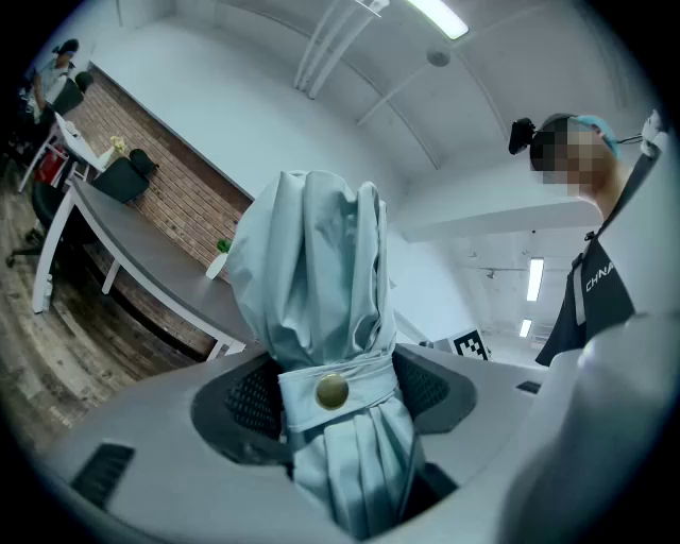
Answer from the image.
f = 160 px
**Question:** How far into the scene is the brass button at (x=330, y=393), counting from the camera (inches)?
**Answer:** 2.9

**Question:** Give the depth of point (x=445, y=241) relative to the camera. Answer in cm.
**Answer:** 256.3

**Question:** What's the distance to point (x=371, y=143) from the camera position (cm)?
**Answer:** 174.1

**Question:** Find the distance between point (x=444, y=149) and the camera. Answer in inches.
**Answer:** 59.9

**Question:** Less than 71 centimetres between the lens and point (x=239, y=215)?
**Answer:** nope

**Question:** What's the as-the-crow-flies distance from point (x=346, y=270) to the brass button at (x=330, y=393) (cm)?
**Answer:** 7.0

